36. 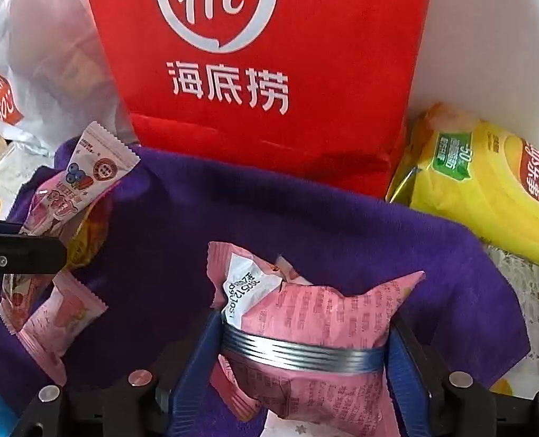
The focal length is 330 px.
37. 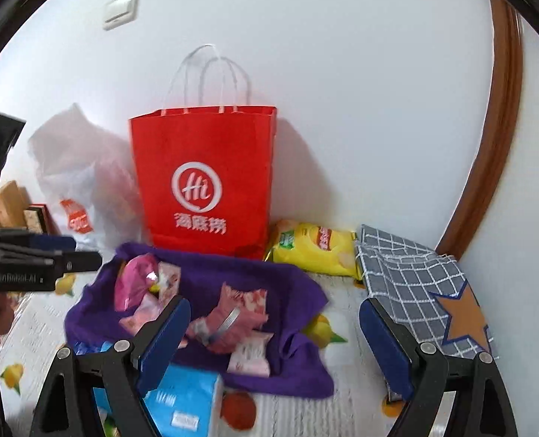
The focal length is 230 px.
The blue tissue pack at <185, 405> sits 15.7cm from the camera.
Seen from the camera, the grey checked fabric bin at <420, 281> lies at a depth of 37.7cm.
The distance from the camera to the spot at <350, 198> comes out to 45.1cm.
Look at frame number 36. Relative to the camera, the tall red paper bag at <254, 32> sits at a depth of 15.4cm.
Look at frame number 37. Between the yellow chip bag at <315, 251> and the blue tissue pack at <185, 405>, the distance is 32.5cm.
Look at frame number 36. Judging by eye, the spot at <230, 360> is 10.4cm from the camera.
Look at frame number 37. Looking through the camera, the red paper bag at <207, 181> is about 33.4cm away.
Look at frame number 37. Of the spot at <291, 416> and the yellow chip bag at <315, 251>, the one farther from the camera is the yellow chip bag at <315, 251>.
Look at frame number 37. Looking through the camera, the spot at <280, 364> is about 24.4cm away.
